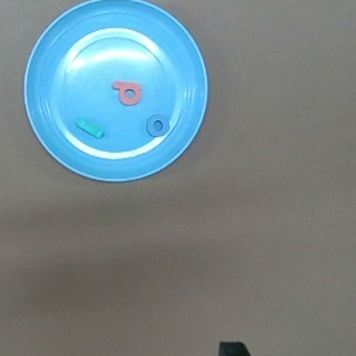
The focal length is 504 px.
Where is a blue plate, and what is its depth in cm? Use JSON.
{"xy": [60, 55], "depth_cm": 54.7}
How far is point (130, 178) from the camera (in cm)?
55.6
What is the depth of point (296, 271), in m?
0.597
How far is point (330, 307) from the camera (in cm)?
60.4
